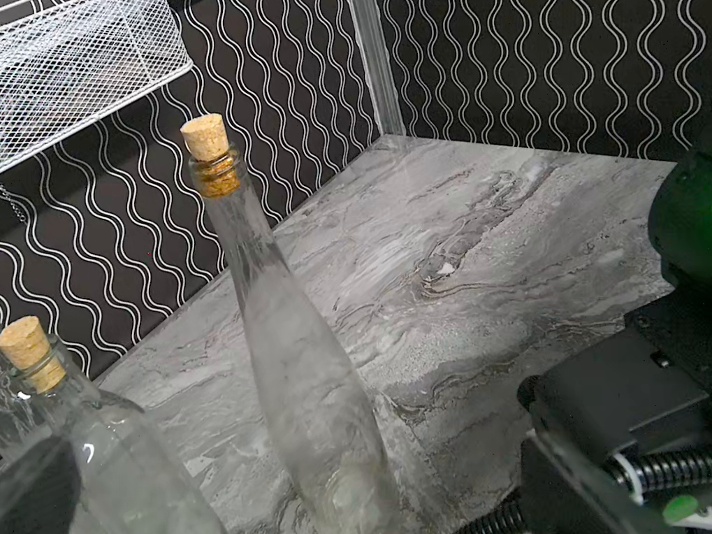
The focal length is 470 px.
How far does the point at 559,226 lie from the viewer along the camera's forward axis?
63.0cm

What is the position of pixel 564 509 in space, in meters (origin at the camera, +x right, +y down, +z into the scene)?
(0.035, 0.039, 0.093)

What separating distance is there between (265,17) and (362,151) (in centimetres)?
33.4

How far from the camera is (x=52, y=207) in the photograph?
561 millimetres

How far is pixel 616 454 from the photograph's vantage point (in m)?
0.21

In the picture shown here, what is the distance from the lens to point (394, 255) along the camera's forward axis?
67.0 centimetres

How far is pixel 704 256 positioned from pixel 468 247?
16.99 inches

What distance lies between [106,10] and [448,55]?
595 millimetres

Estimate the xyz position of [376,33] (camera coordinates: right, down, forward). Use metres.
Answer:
(0.038, -0.431, 0.885)

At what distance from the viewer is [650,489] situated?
0.21 m

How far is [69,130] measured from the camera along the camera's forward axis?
43.2 cm

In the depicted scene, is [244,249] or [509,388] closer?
[244,249]

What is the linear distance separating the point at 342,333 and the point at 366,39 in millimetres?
588

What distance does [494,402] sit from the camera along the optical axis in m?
0.47

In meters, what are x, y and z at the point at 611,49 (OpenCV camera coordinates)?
(0.352, -0.286, 0.666)

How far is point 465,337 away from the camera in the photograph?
0.54 metres

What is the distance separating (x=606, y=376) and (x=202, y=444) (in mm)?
419

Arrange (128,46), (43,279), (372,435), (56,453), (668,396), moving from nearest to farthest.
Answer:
(56,453) < (668,396) < (372,435) < (128,46) < (43,279)

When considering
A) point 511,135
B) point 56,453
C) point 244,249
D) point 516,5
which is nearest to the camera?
point 56,453

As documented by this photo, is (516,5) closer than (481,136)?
Yes

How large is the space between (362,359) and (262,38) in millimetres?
513

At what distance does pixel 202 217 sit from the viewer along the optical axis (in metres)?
0.73

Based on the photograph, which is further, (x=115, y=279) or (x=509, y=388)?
(x=115, y=279)
